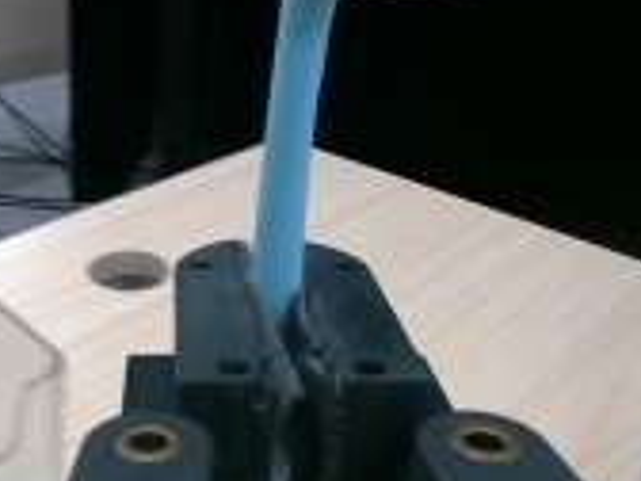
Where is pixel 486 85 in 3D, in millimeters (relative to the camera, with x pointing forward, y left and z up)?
(1165, -218, 208)

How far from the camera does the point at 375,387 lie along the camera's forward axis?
80 mm

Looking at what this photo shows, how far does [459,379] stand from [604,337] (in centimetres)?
9.9

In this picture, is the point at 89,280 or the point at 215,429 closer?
the point at 215,429

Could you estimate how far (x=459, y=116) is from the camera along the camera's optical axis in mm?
1214

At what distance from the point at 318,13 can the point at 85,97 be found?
1.550 metres

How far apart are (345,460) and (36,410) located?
17.0 centimetres

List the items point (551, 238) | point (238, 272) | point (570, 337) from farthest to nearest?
point (551, 238) > point (570, 337) > point (238, 272)

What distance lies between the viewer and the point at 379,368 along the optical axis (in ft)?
0.274

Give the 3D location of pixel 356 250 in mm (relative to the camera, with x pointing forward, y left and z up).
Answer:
(542, -21, -6)

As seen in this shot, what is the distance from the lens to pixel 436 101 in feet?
4.045

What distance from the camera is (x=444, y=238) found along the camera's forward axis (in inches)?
22.39

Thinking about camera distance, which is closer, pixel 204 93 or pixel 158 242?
pixel 158 242

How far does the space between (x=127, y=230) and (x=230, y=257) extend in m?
0.435

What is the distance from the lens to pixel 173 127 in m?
1.554

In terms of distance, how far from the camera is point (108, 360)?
0.410 metres

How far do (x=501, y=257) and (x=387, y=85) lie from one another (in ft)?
2.571

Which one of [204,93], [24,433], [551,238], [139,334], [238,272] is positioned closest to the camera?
[238,272]

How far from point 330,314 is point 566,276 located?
467 mm

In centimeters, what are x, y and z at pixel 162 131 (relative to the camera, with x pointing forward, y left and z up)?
(158.0, 30.8, 21.0)

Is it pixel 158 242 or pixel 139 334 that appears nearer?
pixel 139 334

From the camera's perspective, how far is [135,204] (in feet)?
1.891

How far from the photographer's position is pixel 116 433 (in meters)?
0.071
